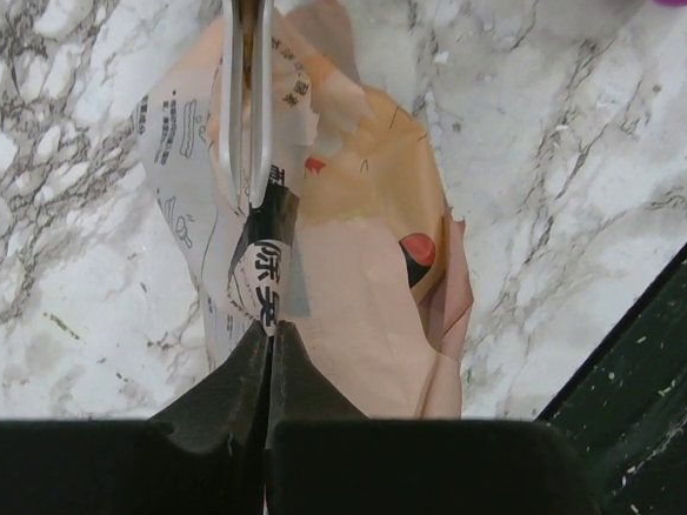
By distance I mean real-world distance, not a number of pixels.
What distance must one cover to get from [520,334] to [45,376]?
0.296 metres

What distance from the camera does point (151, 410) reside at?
0.310 meters

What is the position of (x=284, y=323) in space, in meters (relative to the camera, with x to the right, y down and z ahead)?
(-0.017, 0.018, 0.138)

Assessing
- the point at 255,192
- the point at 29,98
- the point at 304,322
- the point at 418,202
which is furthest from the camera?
the point at 29,98

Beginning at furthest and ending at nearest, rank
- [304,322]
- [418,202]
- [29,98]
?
1. [29,98]
2. [418,202]
3. [304,322]

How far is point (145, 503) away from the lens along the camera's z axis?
0.033m

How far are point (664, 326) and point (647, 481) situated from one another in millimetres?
98

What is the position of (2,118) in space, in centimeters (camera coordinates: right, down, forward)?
(-20.0, -8.2, 28.2)

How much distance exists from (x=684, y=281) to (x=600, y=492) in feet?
0.453

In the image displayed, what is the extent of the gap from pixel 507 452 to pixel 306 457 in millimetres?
13

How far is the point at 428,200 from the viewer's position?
19.1 cm

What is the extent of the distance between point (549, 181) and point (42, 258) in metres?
0.303

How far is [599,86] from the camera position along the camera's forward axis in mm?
294

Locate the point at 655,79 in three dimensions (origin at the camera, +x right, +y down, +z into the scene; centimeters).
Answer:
(17.0, -9.8, 29.5)

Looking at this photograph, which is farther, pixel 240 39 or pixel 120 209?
pixel 120 209

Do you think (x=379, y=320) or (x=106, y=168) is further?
(x=106, y=168)

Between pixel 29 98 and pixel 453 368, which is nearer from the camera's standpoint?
pixel 453 368

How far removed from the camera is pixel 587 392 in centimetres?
31.9

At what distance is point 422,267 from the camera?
0.605 feet

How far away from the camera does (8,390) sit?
1.000 feet

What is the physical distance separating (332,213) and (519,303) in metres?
0.178

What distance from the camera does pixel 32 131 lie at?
284mm

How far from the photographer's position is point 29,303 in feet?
0.977
